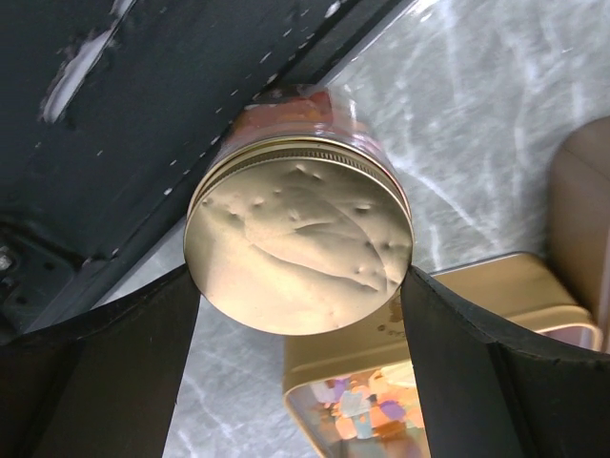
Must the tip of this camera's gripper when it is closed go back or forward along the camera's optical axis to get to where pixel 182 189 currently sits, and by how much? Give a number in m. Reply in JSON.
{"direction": "forward", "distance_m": 0.053}

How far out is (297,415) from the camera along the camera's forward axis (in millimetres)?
247

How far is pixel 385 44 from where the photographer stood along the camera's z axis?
164 millimetres

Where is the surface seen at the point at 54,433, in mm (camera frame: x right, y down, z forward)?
(-48, 38, 69)

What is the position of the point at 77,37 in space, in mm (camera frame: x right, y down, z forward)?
(-98, -79, 155)

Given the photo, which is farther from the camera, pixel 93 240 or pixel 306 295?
pixel 93 240

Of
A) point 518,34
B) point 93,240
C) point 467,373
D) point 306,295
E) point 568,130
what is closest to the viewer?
point 467,373

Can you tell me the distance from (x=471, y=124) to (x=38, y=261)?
0.257 metres

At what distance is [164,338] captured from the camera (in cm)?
11.3

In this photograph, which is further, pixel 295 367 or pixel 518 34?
pixel 295 367

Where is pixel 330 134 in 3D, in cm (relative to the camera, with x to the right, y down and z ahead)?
(0.6, -3.1, 12.3)

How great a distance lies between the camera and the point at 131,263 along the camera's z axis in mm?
233

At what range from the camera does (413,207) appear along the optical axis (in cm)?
21.4

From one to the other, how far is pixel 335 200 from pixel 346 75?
80 millimetres

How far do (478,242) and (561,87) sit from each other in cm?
9.5

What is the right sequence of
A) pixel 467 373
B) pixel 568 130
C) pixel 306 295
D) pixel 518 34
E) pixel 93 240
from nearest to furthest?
pixel 467 373 → pixel 306 295 → pixel 518 34 → pixel 568 130 → pixel 93 240

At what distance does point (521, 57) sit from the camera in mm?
169

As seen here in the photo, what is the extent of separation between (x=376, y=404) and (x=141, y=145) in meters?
0.271

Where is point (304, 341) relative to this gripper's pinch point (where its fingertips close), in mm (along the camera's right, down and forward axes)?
(0, 56, 96)

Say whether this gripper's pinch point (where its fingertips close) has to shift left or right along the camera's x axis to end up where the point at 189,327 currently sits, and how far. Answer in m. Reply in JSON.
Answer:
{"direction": "left", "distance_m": 0.039}

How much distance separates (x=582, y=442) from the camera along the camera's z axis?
53 mm

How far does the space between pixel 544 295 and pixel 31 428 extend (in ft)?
0.779

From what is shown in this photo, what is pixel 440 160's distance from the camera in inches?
7.80

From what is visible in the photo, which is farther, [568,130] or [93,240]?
[93,240]

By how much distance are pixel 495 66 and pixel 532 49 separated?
0.017m

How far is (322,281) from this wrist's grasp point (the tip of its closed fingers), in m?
0.017

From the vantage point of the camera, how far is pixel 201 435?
364 millimetres
